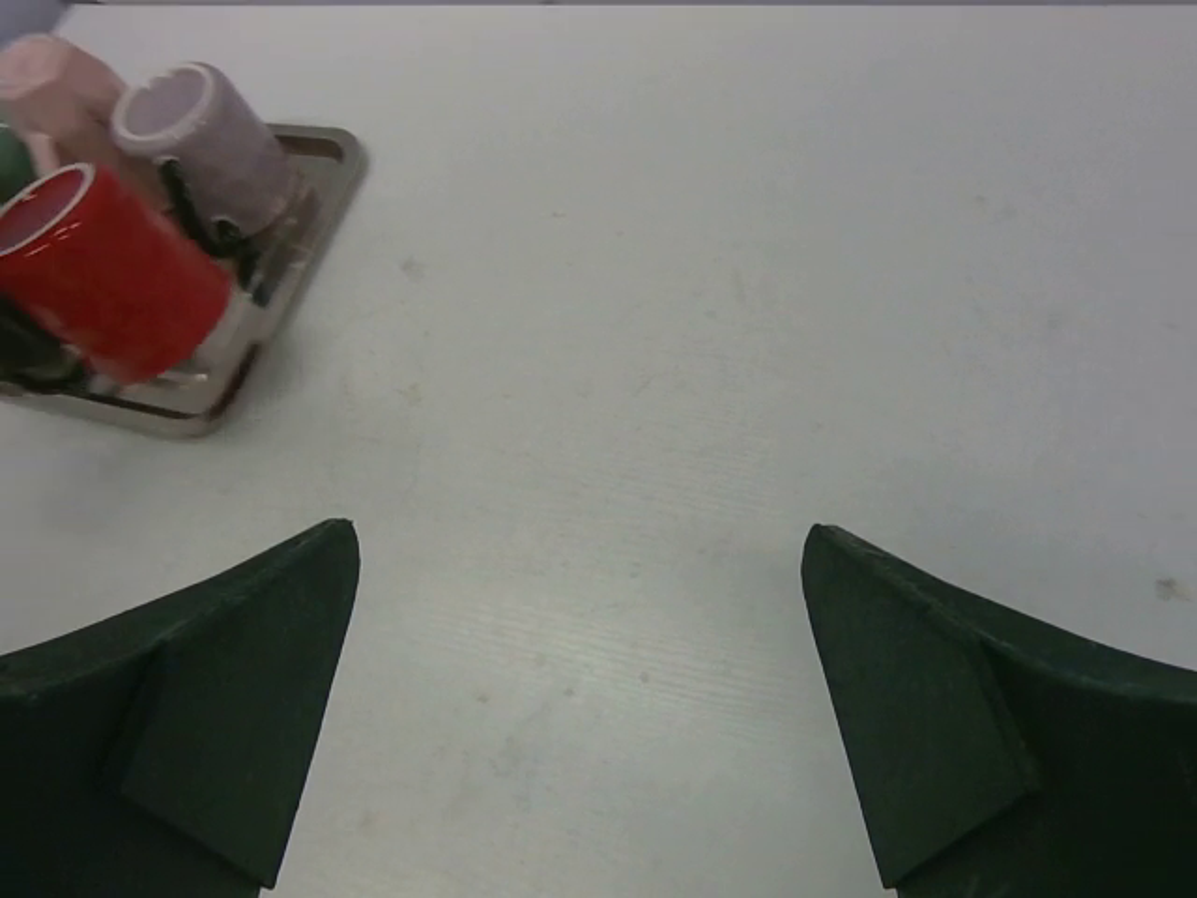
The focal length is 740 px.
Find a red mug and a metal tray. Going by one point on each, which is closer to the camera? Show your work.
Red mug: pixel (94, 262), depth ~ 34.5 cm
Metal tray: pixel (180, 403), depth ~ 47.0 cm
Depths: 34.5 < 47.0
Closer: red mug
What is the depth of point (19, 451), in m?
0.48
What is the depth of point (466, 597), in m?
0.38
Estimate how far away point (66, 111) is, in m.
0.47
